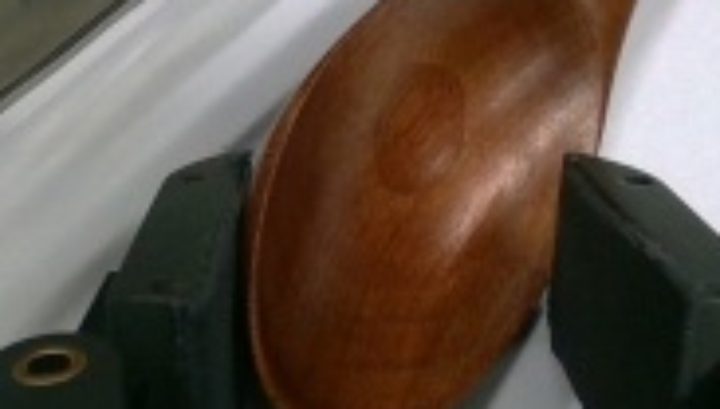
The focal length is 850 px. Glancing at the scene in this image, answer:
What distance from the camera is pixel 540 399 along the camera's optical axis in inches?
3.82

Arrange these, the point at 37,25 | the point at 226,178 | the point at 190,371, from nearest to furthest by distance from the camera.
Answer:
the point at 190,371
the point at 226,178
the point at 37,25

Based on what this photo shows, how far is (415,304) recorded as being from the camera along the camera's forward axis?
91 millimetres

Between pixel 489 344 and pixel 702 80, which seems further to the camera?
pixel 702 80

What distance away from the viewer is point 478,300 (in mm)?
93

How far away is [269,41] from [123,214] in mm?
34

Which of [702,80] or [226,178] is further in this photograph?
[702,80]

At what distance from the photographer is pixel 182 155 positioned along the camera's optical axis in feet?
0.398

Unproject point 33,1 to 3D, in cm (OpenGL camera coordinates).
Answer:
(-4.4, 2.7, -11.2)

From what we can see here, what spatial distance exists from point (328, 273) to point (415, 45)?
0.028m

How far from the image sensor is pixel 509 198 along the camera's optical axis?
0.316 feet

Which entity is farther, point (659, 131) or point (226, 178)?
point (659, 131)

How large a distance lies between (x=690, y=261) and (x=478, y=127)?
31 mm

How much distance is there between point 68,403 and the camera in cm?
6.2

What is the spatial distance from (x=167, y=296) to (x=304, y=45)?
68 mm

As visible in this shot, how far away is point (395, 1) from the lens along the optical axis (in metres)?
0.099

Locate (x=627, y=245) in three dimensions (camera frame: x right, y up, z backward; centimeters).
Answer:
(2.4, -0.4, -7.8)

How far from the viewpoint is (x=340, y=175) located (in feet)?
0.303

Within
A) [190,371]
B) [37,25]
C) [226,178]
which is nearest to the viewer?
[190,371]

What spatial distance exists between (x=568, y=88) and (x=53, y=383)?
0.067 meters

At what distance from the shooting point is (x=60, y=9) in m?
0.118

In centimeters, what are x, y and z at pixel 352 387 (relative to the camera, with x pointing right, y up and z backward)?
(-0.1, -1.9, -8.9)
